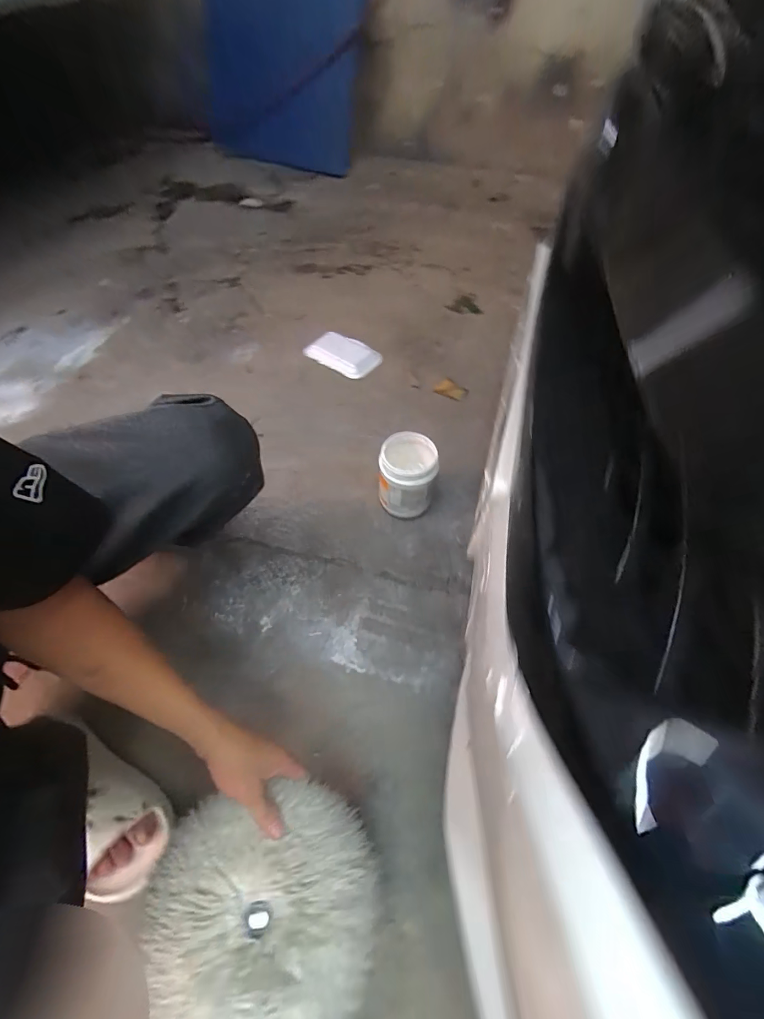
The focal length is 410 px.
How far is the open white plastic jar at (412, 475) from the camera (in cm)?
73.9
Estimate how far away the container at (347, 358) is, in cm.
101.3
